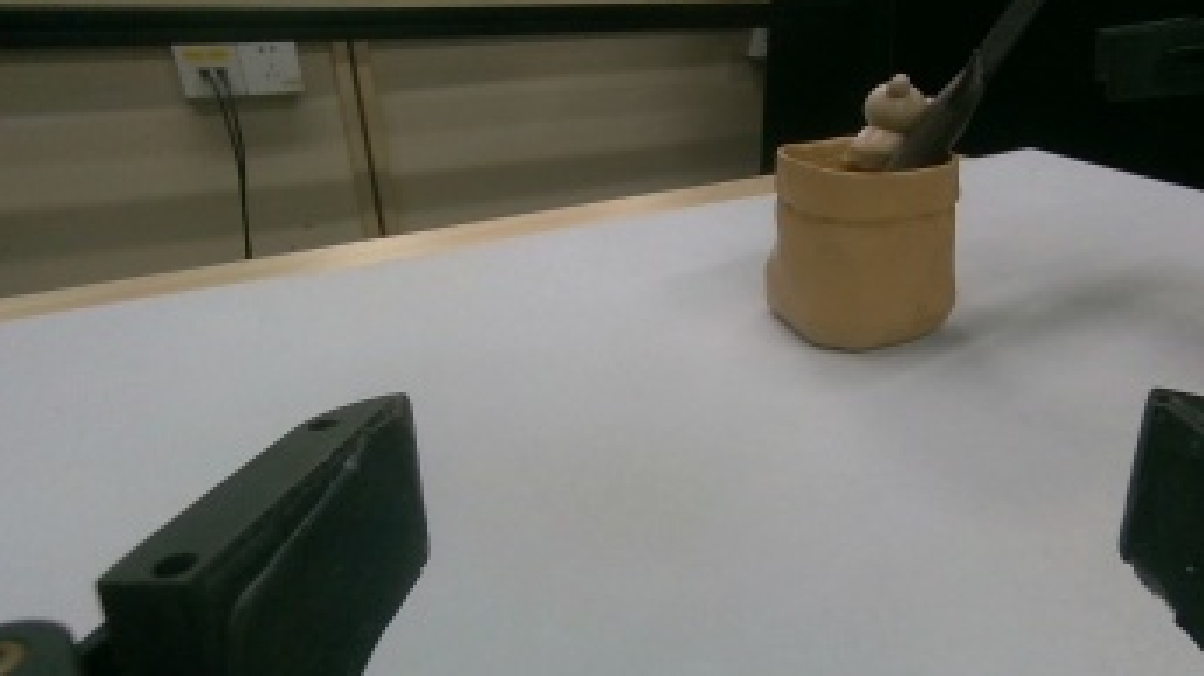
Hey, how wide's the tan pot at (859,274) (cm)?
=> 7.4
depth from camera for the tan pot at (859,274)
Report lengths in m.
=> 0.309
